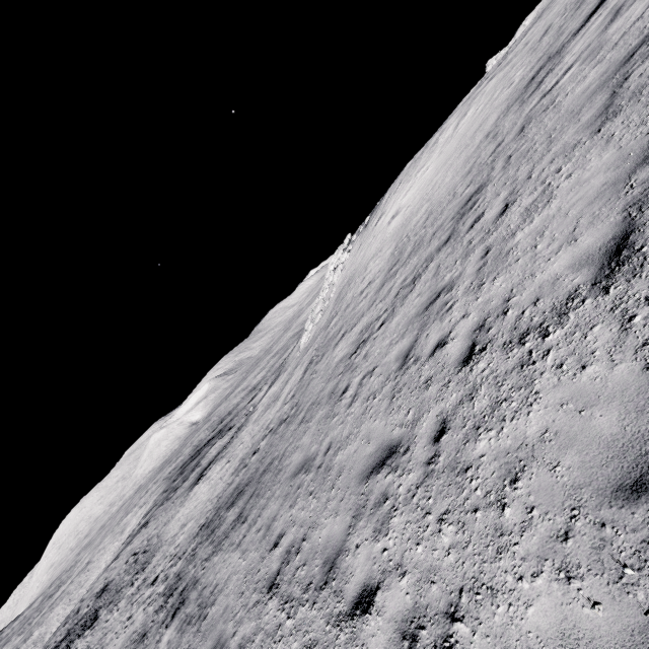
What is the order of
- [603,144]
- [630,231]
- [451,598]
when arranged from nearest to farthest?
1. [451,598]
2. [630,231]
3. [603,144]

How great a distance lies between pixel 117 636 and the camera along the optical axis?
58.1 ft

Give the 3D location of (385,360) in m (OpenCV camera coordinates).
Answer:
(1.56, 0.92, 8.27)

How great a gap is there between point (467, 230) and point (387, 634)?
327 inches

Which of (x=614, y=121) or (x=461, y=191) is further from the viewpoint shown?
(x=461, y=191)

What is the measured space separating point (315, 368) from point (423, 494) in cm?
1133

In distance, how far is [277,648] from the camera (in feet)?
16.7

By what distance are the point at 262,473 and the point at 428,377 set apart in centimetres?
956

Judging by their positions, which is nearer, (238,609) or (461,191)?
(238,609)

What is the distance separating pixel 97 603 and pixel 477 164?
41.6 metres

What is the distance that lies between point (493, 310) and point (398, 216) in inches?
516

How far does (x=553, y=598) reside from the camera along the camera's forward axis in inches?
96.3

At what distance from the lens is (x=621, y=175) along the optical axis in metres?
4.59

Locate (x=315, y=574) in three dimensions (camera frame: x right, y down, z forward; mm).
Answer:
(-142, 4131, 5363)

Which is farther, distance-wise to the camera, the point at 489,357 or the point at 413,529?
the point at 489,357

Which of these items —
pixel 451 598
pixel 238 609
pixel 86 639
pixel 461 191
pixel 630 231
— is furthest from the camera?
pixel 86 639

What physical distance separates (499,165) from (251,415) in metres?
24.9

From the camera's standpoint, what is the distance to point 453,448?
4.29m

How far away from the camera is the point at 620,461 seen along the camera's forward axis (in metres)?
2.59

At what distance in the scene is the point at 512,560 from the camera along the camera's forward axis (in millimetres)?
2852

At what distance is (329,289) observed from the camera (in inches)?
1024

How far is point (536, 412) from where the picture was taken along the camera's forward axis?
3516 mm

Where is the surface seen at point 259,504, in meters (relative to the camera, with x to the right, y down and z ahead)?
(-2.15, 5.93, 10.69)
